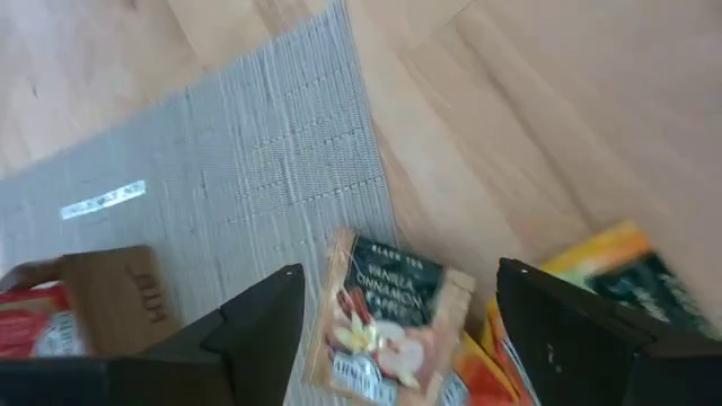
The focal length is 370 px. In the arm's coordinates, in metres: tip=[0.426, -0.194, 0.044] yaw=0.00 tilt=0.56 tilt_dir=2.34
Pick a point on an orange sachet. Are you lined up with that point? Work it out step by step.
Orange sachet: pixel (597, 271)
Where the gripper would land: (430, 258)
Gap right in the image ~ 0.058 m
Gap up in the image ~ -0.003 m
Image right, in the arm's axes = (cos(yaw), sin(yaw)) = (cos(0.00), sin(0.00)) = (1.000, 0.000)
Image up, in the arm's axes = (-sin(yaw), cos(yaw)) = (0.000, 1.000)
Move = gap right * image right + gap up * image up = 0.058 * (1.000, 0.000) + (-0.003) * (0.000, 1.000) = (0.058, -0.003) m
Target = tip + move = (0.426, -0.194) + (0.058, -0.003) = (0.484, -0.197) m
Distance to move = sqrt(0.058**2 + (-0.003)**2) = 0.058 m
Lined up (within 0.02 m)? 0.058 >= 0.02, so no
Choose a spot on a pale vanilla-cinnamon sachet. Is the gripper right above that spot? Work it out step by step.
Pale vanilla-cinnamon sachet: pixel (388, 316)
Where the gripper would land: (430, 258)
Gap right in the image ~ -0.017 m
Gap up in the image ~ -0.024 m
Image right, in the arm's axes = (cos(yaw), sin(yaw)) = (cos(0.00), sin(0.00)) = (1.000, 0.000)
Image up, in the arm's axes = (-sin(yaw), cos(yaw)) = (0.000, 1.000)
Move = gap right * image right + gap up * image up = -0.017 * (1.000, 0.000) + (-0.024) * (0.000, 1.000) = (-0.017, -0.024) m
Target = tip + move = (0.426, -0.194) + (-0.017, -0.024) = (0.409, -0.218) m
Distance to move = sqrt((-0.017)**2 + (-0.024)**2) = 0.029 m
Lined up (within 0.02 m)? 0.029 >= 0.02, so no
